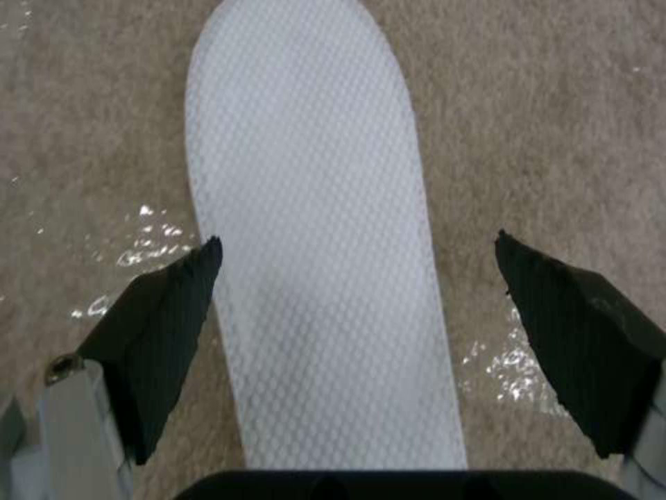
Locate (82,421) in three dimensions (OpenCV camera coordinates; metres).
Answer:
(-0.045, 0.023, 0.060)

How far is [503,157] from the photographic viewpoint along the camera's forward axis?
185 millimetres

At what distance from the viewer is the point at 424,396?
0.490 feet

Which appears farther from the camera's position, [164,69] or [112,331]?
[164,69]

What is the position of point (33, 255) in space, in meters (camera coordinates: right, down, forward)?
(-0.133, 0.001, 0.149)

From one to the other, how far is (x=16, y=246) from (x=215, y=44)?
11.4 centimetres

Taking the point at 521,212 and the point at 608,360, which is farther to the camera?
the point at 521,212

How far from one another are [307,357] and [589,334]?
100mm

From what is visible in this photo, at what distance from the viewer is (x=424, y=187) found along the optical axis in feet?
0.558

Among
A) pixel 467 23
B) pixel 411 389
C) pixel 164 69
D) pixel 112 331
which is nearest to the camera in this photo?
pixel 112 331

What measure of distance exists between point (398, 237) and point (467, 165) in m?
0.055

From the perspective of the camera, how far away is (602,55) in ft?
0.677

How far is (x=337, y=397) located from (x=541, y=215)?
0.431 feet

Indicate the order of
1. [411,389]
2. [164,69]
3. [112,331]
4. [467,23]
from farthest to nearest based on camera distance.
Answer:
[467,23]
[164,69]
[411,389]
[112,331]

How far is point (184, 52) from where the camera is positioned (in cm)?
17.7

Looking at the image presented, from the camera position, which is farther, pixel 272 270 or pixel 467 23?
pixel 467 23

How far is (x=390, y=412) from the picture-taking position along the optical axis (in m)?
0.146

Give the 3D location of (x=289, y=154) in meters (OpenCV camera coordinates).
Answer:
(-0.021, -0.035, 0.163)

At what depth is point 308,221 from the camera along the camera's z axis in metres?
0.158

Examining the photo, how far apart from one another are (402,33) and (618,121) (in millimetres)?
134

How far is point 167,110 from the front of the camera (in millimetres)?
170

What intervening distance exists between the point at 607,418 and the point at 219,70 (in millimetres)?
179

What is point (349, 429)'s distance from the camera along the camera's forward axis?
0.468 feet
